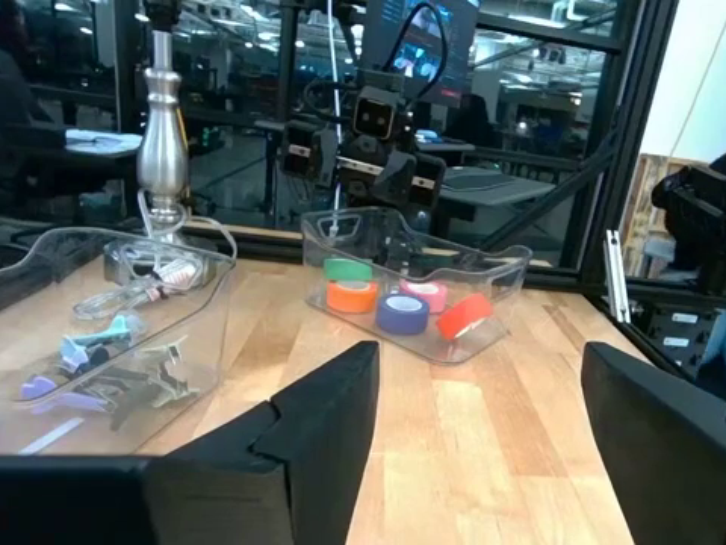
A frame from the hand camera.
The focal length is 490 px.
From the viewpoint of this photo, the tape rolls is 0.580 meters away.
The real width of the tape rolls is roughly 0.060 meters.
